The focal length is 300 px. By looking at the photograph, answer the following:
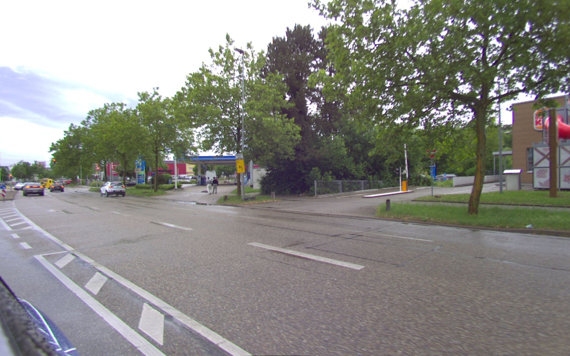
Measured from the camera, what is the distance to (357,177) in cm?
2628

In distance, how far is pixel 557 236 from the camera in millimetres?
8424

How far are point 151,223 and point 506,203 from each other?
15.8 m

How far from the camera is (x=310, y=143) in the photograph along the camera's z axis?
1011 inches

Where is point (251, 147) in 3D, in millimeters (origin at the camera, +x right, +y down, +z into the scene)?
(-2037, -2028, 20860)

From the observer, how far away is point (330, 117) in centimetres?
2933

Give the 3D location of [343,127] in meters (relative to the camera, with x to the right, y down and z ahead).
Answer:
(5.83, -4.50, 27.56)

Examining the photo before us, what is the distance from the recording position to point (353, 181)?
2588cm

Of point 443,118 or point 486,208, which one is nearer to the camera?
point 486,208

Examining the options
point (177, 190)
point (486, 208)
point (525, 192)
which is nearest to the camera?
point (486, 208)

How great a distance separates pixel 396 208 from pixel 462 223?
10.1ft

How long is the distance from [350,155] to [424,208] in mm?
13561

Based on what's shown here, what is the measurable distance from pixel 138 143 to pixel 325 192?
63.6ft

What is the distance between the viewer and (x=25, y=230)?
974 centimetres

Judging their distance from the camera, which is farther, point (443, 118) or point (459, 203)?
point (443, 118)

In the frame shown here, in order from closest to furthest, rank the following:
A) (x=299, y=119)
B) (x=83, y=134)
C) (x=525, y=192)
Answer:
(x=525, y=192) < (x=299, y=119) < (x=83, y=134)

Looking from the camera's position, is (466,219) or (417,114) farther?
(417,114)

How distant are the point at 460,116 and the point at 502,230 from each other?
22.9 feet

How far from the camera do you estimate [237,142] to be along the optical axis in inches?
891

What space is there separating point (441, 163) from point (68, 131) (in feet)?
204

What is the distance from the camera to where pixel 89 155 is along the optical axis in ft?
156

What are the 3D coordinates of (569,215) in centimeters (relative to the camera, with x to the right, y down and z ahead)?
(952, 124, 976)

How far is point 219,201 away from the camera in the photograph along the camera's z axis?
2368 centimetres
